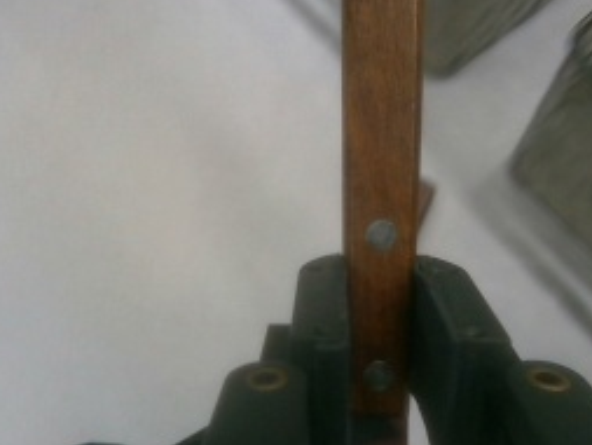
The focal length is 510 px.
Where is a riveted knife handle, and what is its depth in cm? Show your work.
Position in the image: (380, 132)
Edge pixels: (345, 197), (417, 197)
Apparent size = 417 - 345 = 72 px
Actual size: about 1.2 cm
Depth = focal length * actual size / apparent size = 510 * 1.2 / 72 = 8.5 cm
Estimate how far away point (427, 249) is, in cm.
20.4
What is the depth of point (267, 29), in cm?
23.4
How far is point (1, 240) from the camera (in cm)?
21.7
